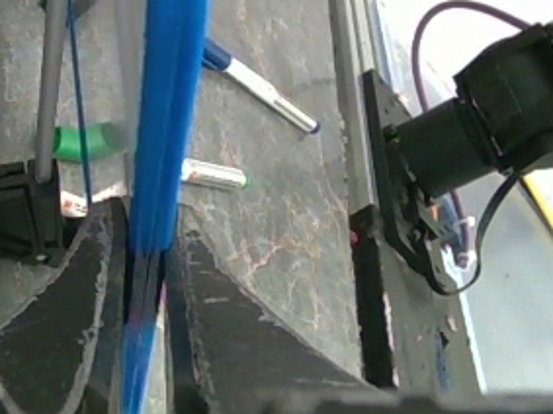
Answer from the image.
Measure how much further back the spot at pixel (x=528, y=254) is relative to the spot at pixel (x=524, y=358). Give it in cm. Round it. Leave out the unit.
Answer:
20
I want to know how far the spot at pixel (x=483, y=135) is from the spot at pixel (x=423, y=57). Give it in cm. Round it. Leave out the unit.
Answer:
35
Is the distance from the camera to the spot at pixel (x=483, y=135) smaller than the distance from the camera to the spot at pixel (x=352, y=260)?
Answer:
No
What's the depth to the spot at pixel (x=423, y=57)? Give it in cm. Round it. Leave out the unit.
Answer:
96
I want to know how far the spot at pixel (x=55, y=344) is from the camera. Give it in cm. Round it. Leave out the unit.
Answer:
8
Can you tell how far the spot at pixel (x=423, y=403) is from the camera? Give it in cm. Round it. Leave out the unit.
Answer:
4
